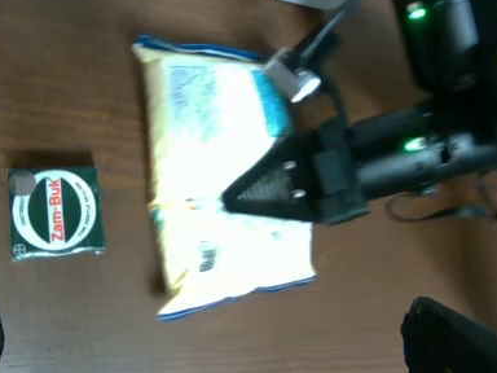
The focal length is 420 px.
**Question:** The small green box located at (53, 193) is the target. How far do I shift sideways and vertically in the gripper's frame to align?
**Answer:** left 10.2 cm; down 7.0 cm

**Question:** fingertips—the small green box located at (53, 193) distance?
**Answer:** 22.5 cm

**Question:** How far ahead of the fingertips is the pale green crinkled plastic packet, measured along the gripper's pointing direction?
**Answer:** 19.5 cm

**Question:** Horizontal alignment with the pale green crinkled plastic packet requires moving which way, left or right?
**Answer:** right

